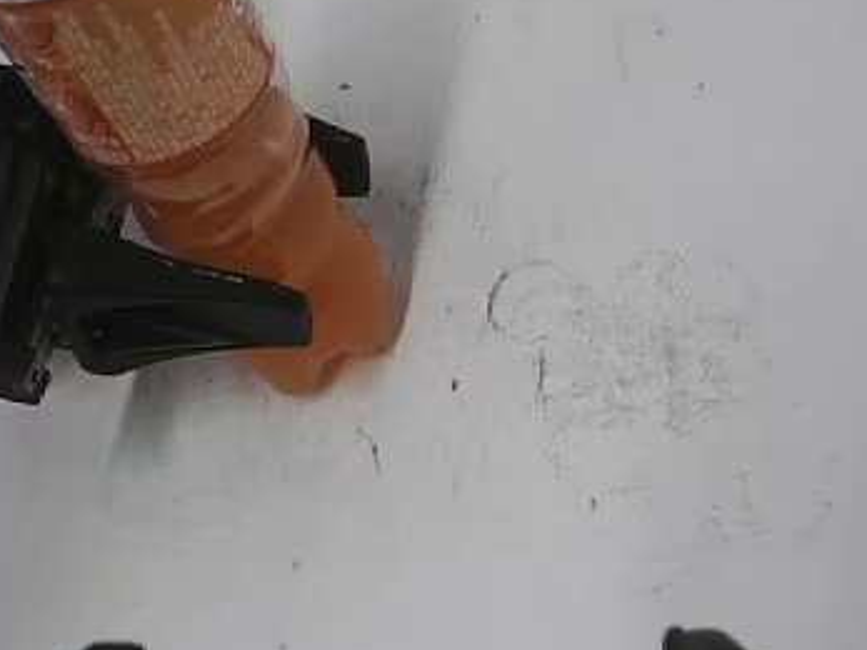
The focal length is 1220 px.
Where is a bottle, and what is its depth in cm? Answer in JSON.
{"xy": [176, 113], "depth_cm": 28.1}
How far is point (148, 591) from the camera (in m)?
0.401
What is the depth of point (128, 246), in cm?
33.9
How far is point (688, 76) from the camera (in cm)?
41.6
